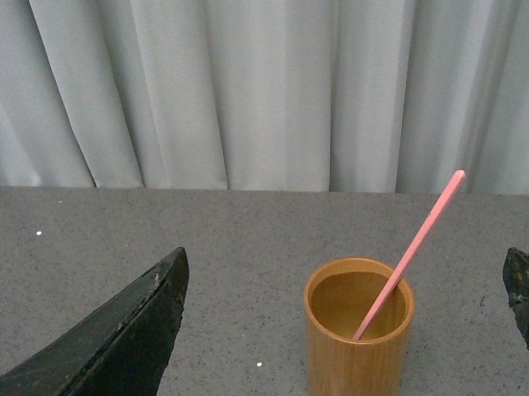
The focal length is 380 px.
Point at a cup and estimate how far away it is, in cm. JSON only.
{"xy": [348, 368], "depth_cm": 27.2}
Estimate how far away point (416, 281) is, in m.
0.467
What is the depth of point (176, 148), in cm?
59.4
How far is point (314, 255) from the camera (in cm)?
50.5
